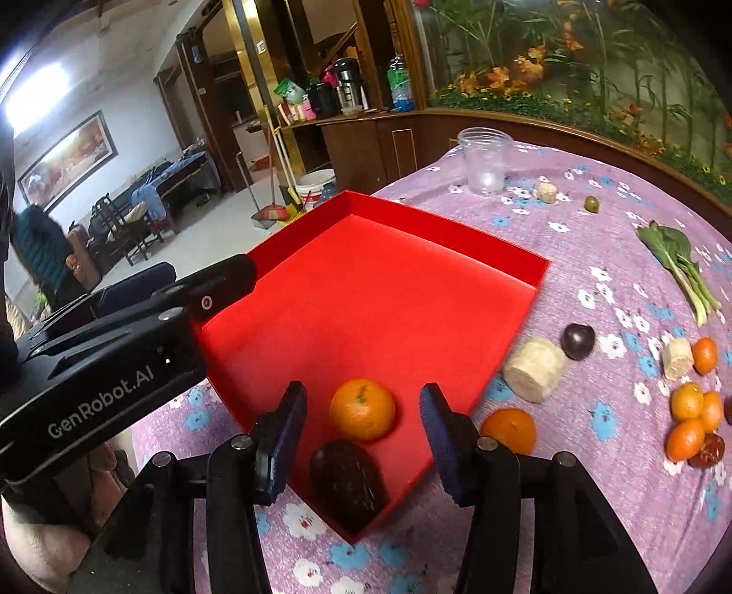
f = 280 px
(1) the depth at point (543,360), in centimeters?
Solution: 13.9
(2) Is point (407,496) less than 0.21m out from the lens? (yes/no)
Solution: yes
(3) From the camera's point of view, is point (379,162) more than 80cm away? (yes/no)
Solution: yes
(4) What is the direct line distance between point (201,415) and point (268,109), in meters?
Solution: 2.135
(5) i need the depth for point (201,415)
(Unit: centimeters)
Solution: 18.7
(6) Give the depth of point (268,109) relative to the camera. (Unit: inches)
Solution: 60.6
